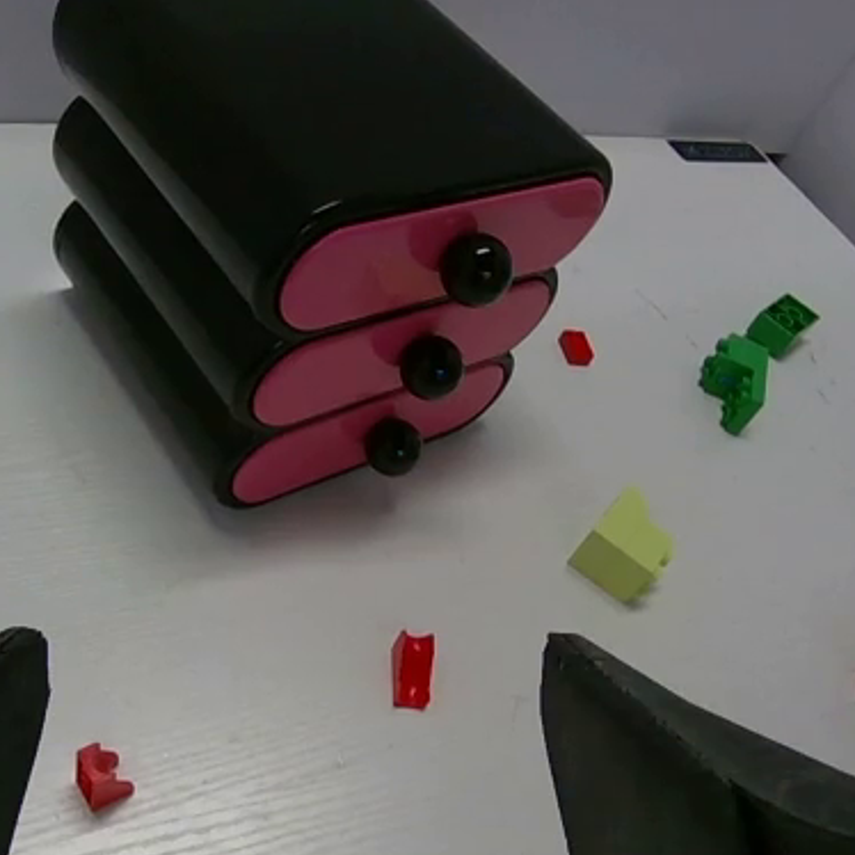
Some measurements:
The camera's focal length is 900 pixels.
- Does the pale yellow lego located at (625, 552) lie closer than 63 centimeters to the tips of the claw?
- Yes.
